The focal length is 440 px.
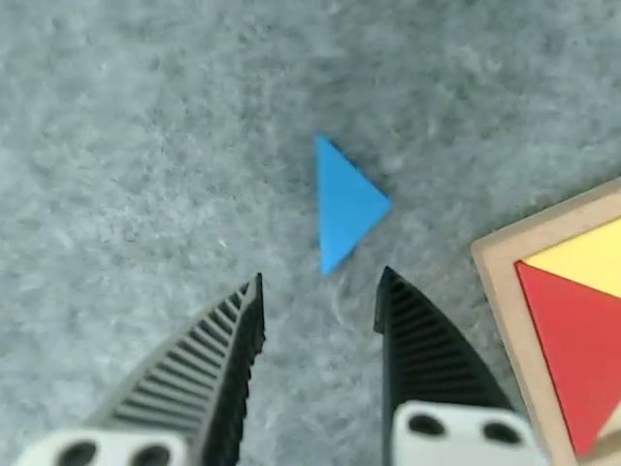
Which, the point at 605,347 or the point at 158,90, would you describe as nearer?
the point at 158,90

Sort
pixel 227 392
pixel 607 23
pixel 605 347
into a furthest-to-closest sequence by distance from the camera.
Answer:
pixel 605 347, pixel 607 23, pixel 227 392

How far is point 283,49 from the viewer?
0.455 feet

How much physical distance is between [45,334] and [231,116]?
0.348 feet

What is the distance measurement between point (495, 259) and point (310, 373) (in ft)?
0.27

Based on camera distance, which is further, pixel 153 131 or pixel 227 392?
pixel 153 131

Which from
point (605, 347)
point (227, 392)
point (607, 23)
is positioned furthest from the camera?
point (605, 347)

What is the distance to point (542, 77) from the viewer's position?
14.5 cm

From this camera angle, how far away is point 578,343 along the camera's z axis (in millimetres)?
164

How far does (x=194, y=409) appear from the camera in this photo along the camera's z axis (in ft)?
0.26

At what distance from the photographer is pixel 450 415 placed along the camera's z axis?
0.08m

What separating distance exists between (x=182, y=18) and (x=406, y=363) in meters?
0.12

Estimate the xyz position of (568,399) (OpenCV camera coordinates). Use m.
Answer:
(0.102, 0.065, 0.172)

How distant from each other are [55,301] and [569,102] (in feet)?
0.63

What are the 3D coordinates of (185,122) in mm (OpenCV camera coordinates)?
(-40, -36, 144)

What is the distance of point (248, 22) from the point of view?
0.14 metres

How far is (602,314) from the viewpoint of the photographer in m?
0.16

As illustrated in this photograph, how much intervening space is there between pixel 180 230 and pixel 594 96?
14.8cm

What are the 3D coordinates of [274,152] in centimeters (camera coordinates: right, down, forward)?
(-1.2, -2.7, 14.8)

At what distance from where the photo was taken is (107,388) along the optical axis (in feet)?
0.56

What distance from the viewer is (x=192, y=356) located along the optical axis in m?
0.09

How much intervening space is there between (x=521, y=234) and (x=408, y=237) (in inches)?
1.49

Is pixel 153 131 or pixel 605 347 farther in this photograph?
pixel 605 347
